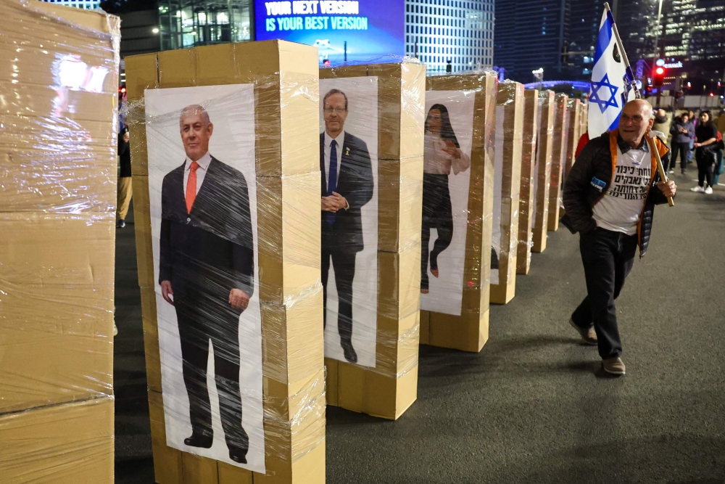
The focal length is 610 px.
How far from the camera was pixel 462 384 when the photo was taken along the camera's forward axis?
153 inches

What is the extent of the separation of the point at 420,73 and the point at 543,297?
335cm

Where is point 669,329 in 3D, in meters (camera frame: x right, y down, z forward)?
(2.49, 0.71, 4.92)

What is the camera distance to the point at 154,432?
279 centimetres

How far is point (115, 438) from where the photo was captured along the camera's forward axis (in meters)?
3.22

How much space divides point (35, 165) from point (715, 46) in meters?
65.6

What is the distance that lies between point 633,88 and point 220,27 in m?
30.1

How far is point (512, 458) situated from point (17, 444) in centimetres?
228

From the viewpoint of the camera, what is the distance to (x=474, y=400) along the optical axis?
3670 millimetres

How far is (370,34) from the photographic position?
31.1 metres

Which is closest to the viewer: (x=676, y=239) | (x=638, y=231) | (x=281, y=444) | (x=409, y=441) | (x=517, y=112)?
(x=281, y=444)

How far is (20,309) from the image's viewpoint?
1525 millimetres

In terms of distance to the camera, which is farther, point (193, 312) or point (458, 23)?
point (458, 23)

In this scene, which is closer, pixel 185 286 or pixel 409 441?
pixel 185 286

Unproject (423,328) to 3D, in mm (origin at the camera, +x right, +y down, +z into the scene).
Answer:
(466, 656, 4605)

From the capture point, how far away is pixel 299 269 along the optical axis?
2.37m

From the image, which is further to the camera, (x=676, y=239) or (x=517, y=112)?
(x=676, y=239)

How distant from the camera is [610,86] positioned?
5086 mm

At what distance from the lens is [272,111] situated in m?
2.16

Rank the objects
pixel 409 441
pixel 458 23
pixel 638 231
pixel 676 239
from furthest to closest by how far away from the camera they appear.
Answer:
1. pixel 458 23
2. pixel 676 239
3. pixel 638 231
4. pixel 409 441

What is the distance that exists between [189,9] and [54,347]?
111 feet

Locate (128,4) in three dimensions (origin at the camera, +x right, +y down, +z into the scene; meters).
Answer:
(-14.83, -15.04, 38.44)

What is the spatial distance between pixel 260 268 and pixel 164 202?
0.52 metres
